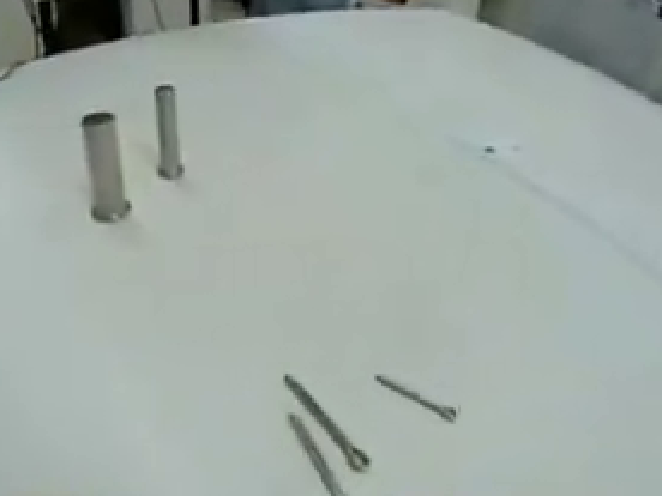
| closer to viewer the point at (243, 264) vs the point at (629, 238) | The point at (243, 264). |
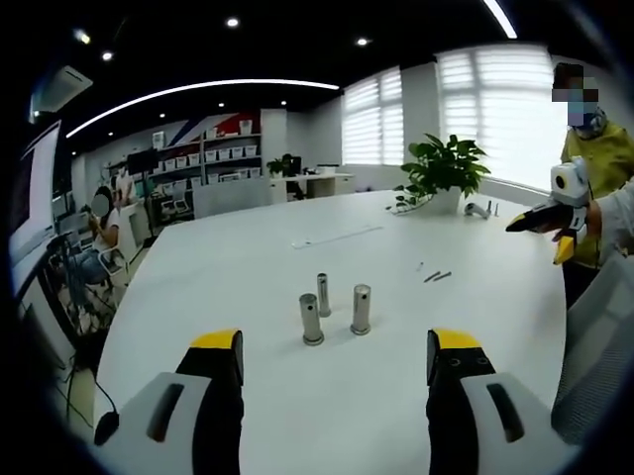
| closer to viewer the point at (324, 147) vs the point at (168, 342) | The point at (168, 342). |
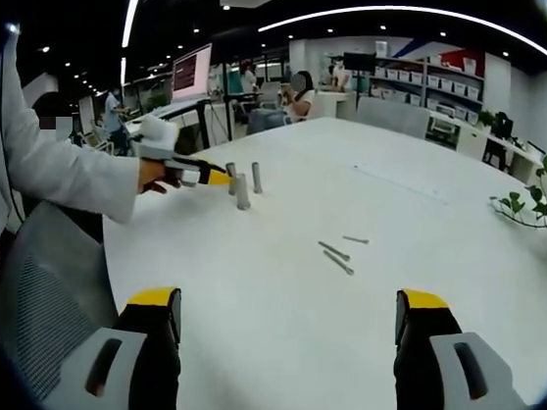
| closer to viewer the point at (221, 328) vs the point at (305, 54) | The point at (221, 328). |
